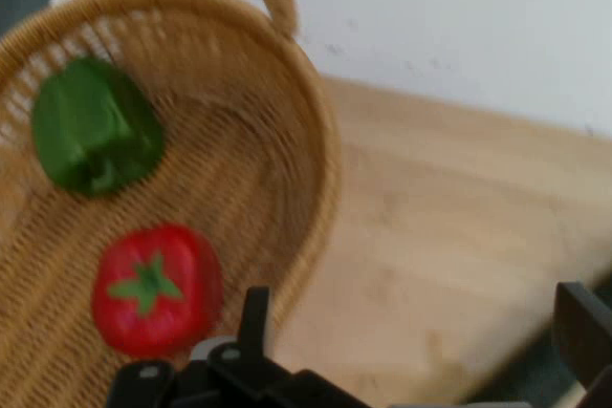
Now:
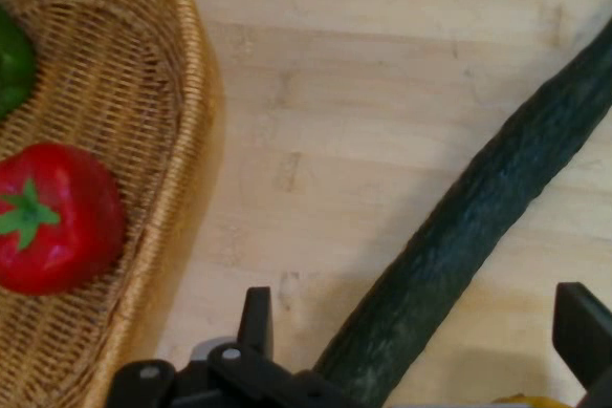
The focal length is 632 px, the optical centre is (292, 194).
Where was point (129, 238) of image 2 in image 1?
[221, 322]
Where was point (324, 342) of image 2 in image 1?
out of view
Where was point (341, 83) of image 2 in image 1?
[441, 214]
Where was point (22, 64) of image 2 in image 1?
[155, 146]
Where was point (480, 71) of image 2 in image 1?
[575, 228]
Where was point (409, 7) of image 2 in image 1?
[513, 159]
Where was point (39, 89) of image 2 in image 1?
[159, 168]
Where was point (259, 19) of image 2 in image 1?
[371, 143]
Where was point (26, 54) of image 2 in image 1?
[158, 137]
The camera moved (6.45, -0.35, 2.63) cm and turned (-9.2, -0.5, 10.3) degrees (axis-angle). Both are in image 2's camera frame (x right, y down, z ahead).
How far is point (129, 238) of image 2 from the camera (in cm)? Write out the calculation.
Match in image 1: (221, 322)
Lens distortion: small
Corrected for the turn = (221, 322) rotated by (9.2, 0.5, -10.3) degrees = (242, 229)
Shift in x = 242 − 129 = 113 px
Pixels from centre = 242 − 292 = -50 px
Depth = (focal length × move right − pixels from centre × move ahead) / shift = (632 × 6.45 − (-50) × 2.63) / 113 = (4076.4 − (-131.5)) / 113 = 4207.9 / 113 = 37.2 cm
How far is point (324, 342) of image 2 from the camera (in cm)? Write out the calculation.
Match in image 1: out of view, so can't triangulate
Estimated depth ≈ 35.0 cm
